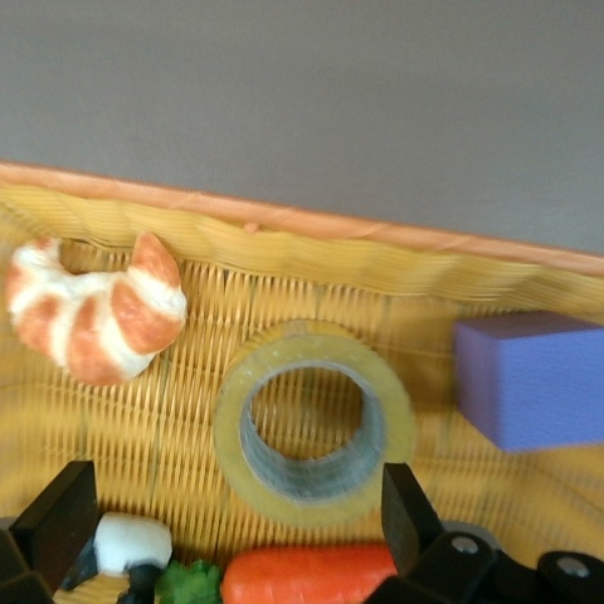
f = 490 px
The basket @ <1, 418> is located 203 mm from the end effector's fingertips.
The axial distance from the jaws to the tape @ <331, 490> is 112 mm.
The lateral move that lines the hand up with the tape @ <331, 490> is 46 mm to the right.
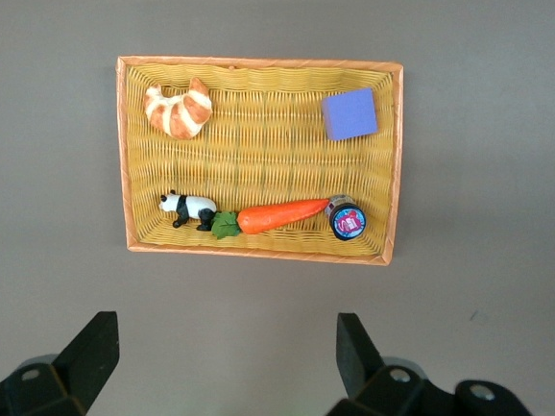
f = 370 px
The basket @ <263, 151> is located 439 mm from the end effector's fingertips.
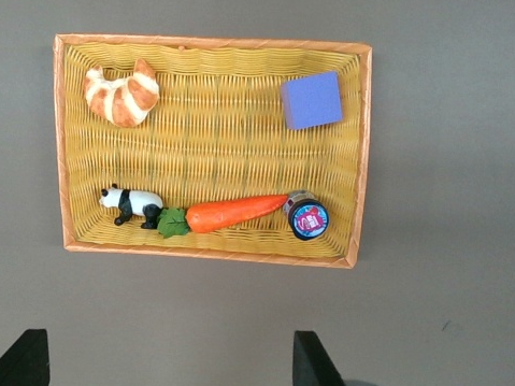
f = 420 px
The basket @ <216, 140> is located 450 mm from the end effector's fingertips.
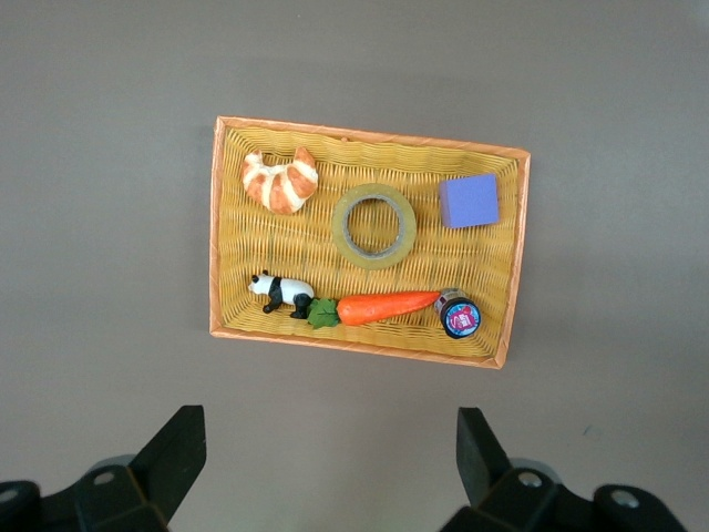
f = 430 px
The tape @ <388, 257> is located 408 mm from the end effector's fingertips.
